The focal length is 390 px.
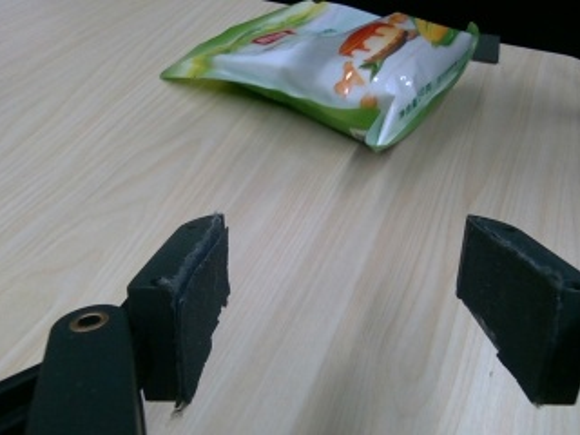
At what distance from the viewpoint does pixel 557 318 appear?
67mm

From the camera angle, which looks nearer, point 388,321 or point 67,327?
point 67,327

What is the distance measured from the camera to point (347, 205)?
214mm

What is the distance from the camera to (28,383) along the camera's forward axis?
63 millimetres

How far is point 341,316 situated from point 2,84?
0.317 meters

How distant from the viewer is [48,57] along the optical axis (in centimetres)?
33.7

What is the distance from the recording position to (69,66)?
325 millimetres

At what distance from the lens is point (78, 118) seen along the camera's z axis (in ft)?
0.912

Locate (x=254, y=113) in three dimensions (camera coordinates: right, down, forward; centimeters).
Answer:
(-2.4, -7.2, 27.3)

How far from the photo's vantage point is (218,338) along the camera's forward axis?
0.170 m

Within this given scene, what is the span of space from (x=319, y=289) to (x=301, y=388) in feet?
0.148

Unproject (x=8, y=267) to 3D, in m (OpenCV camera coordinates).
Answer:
(-0.140, 0.025, 0.200)

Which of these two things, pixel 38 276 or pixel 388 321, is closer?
pixel 388 321

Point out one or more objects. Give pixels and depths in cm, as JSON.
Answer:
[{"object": "pouch", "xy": [339, 62], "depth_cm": 22.3}]

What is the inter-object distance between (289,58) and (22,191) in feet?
0.575

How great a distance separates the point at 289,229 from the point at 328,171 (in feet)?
0.161

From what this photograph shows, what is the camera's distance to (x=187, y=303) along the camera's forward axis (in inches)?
2.85

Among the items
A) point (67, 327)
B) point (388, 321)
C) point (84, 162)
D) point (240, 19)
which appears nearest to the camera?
point (67, 327)
